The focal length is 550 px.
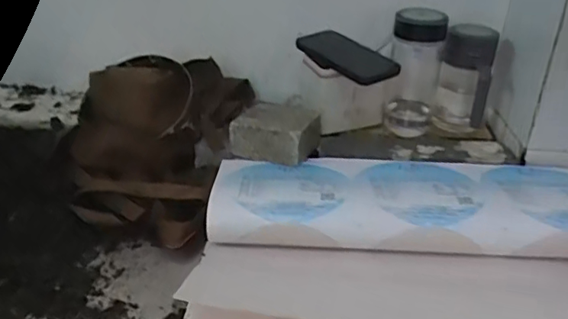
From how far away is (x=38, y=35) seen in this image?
2.959 ft

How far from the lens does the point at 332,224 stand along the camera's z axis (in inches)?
24.31

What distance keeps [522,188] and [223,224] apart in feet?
1.205

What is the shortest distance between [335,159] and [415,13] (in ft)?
0.728

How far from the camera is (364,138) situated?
2.679 ft

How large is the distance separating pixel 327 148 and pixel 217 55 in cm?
33.5

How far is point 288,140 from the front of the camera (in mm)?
707

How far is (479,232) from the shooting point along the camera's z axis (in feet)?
2.032

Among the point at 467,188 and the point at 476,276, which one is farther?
the point at 467,188

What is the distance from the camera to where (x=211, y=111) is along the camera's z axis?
2.625 ft

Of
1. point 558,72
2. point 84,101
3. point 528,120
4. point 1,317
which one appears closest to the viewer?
point 1,317

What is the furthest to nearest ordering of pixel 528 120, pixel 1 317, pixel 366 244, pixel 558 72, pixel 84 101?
pixel 528 120
pixel 84 101
pixel 558 72
pixel 366 244
pixel 1 317

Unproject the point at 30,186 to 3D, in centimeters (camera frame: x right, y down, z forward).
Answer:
(-32.9, 3.5, 71.2)

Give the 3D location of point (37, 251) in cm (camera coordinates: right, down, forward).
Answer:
(-27.7, 10.4, 61.9)

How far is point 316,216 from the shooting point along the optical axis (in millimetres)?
617

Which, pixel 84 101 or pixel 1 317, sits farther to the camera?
pixel 84 101

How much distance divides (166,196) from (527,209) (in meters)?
0.441

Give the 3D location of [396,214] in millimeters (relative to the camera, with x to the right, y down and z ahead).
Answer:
(126, 62, 614)

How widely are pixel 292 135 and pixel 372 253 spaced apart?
0.183m

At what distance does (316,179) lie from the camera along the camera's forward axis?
680 mm

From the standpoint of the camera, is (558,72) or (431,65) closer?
(558,72)

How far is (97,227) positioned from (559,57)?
606mm

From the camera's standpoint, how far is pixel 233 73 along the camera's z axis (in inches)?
39.40
